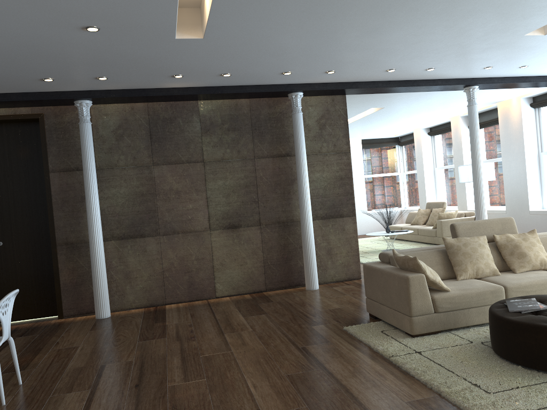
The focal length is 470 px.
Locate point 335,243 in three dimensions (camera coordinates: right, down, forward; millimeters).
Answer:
(957, 601, 7352)

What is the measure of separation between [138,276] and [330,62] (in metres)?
3.90

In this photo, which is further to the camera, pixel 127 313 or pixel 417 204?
pixel 417 204

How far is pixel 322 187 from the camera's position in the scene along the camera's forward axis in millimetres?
7308

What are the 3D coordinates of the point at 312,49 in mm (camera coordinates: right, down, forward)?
(428, -1722, 5239)

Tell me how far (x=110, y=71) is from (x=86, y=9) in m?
1.76

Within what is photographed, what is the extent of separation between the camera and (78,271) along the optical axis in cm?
651

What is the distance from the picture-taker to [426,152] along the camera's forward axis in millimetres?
13538

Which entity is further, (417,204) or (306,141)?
(417,204)

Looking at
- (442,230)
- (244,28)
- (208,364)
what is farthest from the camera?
(442,230)

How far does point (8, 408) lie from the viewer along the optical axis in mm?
3548

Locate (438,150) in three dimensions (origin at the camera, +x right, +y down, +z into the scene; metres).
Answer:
(4.67, -1.53, 13.37)

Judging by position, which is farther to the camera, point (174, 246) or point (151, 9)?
point (174, 246)

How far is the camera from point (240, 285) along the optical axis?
7010 millimetres

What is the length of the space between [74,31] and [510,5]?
13.0 feet

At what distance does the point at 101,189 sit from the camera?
658 cm

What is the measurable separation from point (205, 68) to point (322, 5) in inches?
78.3

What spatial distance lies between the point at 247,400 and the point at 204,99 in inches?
181

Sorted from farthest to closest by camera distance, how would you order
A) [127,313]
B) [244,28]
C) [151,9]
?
[127,313], [244,28], [151,9]

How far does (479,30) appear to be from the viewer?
201 inches

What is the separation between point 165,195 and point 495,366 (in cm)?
476

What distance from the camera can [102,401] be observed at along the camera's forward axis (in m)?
3.51

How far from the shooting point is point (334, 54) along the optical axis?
5.50m
